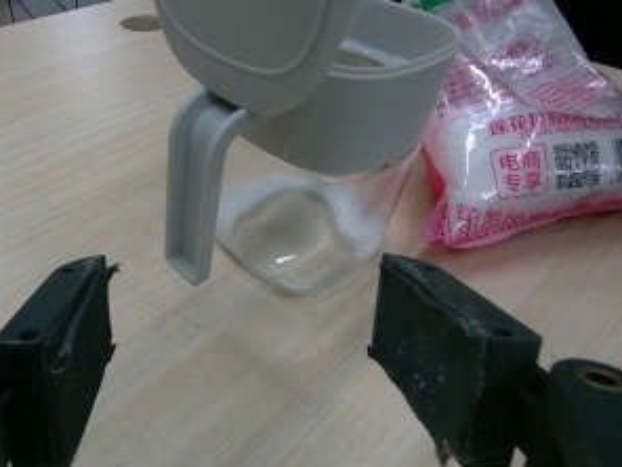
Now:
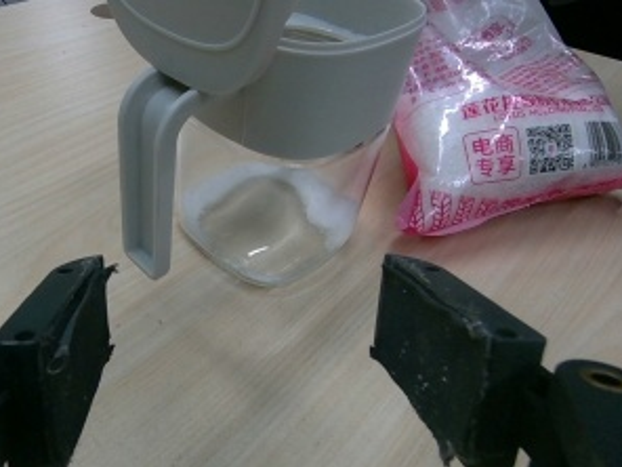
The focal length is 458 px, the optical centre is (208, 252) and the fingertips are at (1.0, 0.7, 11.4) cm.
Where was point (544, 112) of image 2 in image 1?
[571, 129]
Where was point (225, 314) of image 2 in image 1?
[259, 320]
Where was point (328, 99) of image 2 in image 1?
[368, 120]
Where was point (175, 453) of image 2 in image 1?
[215, 450]
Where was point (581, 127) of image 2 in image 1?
[607, 144]
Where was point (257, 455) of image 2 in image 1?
[293, 454]
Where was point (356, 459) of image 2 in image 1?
[388, 461]
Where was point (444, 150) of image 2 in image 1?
[471, 165]
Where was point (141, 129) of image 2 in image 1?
[190, 144]
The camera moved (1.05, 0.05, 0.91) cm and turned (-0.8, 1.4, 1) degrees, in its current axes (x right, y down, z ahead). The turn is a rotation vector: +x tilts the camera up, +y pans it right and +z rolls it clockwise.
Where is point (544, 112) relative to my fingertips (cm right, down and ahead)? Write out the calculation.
Same point in image 1: (571, 129)
Lens distortion: small
Without the rotation = (571, 129) rotated by (0.8, -1.4, -1) degrees = (552, 118)
Shift in x = 552 - 544 = 8 px, too small to triangulate
Estimated depth: about 20.8 cm
Right of the camera: about 15.5 cm
Down from the camera: about -6.5 cm
Offset = (right, down, depth) - fingertips = (15.5, -6.5, 20.8) - (1.0, 0.7, 11.4) = (14.5, -7.2, 9.4) cm
Would the fingertips close on that exact spot? no
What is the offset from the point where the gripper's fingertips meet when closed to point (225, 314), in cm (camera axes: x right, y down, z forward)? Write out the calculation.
Same point in image 1: (259, 320)
Lens distortion: small
Without the rotation = (259, 320) rotated by (0.8, -1.4, -1) degrees = (249, 313)
Shift in x = 249 - 225 = 24 px
Pixels from centre = 249 - 208 = 41 px
Depth = (focal length * move right - pixels from centre * move ahead) / shift = (458 * 1.05 - 41 * 0.91) / 24 = (480.9 - 37.31) / 24 = 443.59 / 24 = 18.5 cm
Right of the camera = (x - centre x) * depth / focal length = (225 - 208) * 18.5 / 458 = 0.7 cm
Down from the camera = (y - centre y) * depth / focal length = (314 - 252) * 18.5 / 458 = 2.5 cm
Offset = (right, down, depth) - fingertips = (0.7, 2.5, 18.5) - (1.0, 0.7, 11.4) = (-0.3, 1.8, 7.1) cm
Would the fingertips close on that exact spot? no
